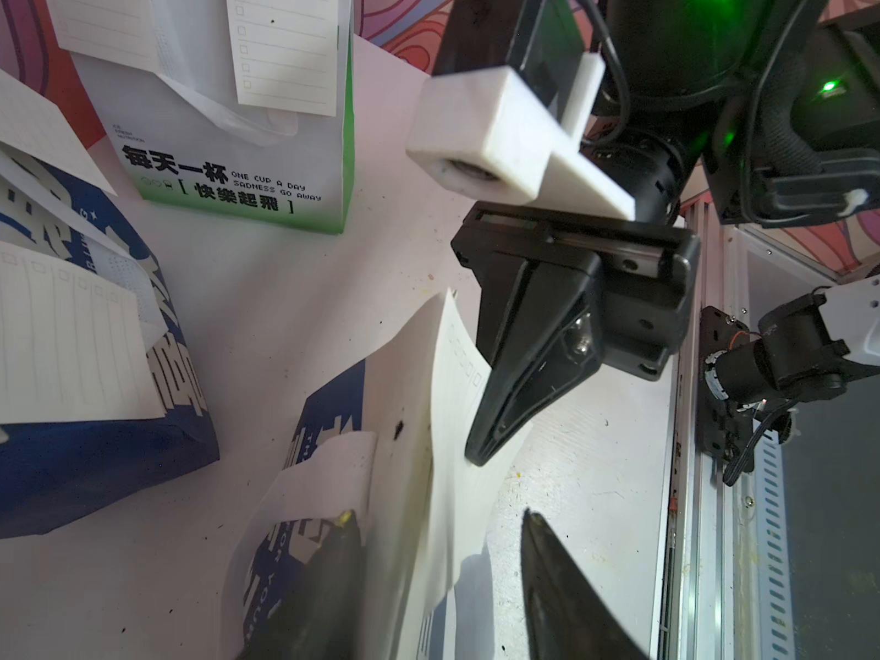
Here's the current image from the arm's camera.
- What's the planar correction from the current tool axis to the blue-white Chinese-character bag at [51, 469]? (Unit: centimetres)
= left: 18.1, down: 4.6
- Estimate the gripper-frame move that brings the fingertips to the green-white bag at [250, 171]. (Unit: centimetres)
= left: 17.6, up: 5.2, forward: 30.9
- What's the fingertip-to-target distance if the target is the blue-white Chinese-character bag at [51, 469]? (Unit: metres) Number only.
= 0.197
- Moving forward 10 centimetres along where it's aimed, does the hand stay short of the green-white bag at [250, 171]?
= yes
